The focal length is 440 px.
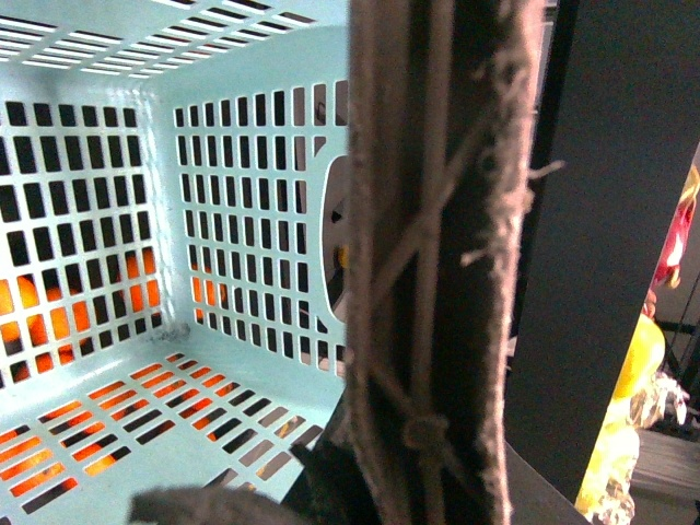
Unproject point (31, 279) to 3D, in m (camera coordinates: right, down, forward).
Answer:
(-0.212, 0.007, 0.288)

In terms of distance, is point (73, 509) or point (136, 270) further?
point (136, 270)

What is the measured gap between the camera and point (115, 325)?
1.096 ft

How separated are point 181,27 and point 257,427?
23.9cm

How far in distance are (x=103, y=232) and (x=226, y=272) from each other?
9.1 cm

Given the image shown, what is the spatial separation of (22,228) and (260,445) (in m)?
0.20

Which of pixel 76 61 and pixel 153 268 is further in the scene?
pixel 153 268

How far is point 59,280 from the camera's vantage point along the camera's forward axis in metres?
0.26

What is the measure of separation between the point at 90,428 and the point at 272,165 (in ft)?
0.69

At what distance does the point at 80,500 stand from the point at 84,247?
0.533ft

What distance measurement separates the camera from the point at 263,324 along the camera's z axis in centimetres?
33.2

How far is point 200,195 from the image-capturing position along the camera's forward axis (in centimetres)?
33.0

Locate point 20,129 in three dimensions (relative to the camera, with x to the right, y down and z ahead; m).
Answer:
(-0.196, -0.083, 0.257)

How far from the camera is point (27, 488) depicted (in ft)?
0.79

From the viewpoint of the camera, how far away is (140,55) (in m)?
0.25

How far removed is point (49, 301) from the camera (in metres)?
0.29

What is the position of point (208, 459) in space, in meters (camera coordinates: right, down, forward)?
(-0.086, 0.116, 0.264)

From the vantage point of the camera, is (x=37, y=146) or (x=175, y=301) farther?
(x=175, y=301)

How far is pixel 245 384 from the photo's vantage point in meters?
0.34

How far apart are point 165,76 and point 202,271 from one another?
145mm

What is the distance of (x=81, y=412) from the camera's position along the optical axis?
294 millimetres
